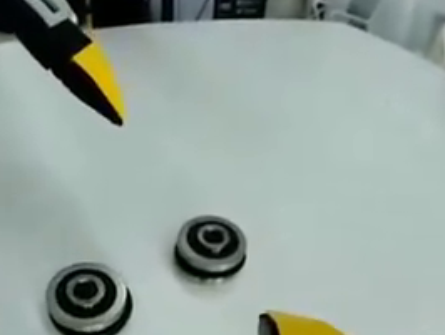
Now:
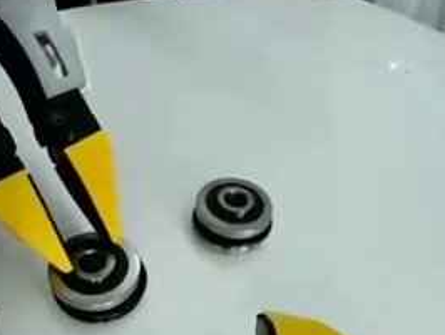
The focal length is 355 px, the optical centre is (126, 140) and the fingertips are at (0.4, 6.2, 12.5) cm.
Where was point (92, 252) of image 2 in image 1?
[85, 280]
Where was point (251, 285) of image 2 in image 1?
[227, 312]
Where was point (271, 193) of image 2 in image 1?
[246, 230]
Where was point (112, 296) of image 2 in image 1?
[102, 320]
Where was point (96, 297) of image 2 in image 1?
[87, 320]
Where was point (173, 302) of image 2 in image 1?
[157, 325]
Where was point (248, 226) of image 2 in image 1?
[223, 261]
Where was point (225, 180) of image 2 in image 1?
[204, 218]
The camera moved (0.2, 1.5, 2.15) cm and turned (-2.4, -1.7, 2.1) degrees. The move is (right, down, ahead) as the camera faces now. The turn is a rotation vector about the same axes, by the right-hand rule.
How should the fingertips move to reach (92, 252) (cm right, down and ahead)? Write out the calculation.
In image 1: (85, 280)
Lens distortion: too large to triangulate
Depth ~ 15.5 cm
Right of the camera ~ -1.5 cm
Down from the camera ~ 5.1 cm
From the fingertips = (right, down, depth) - fingertips = (-1.5, 5.1, 15.5) - (0.4, 6.2, 12.5) = (-1.9, -1.1, 3.0) cm
Between the fingers? no
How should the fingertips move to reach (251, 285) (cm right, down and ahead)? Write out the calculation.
In image 1: (227, 312)
Lens distortion: too large to triangulate
Depth ~ 15.6 cm
Right of the camera ~ 6.2 cm
Down from the camera ~ 7.1 cm
From the fingertips = (right, down, depth) - fingertips = (6.2, 7.1, 15.6) - (0.4, 6.2, 12.5) = (5.8, 0.9, 3.1) cm
Between the fingers? no
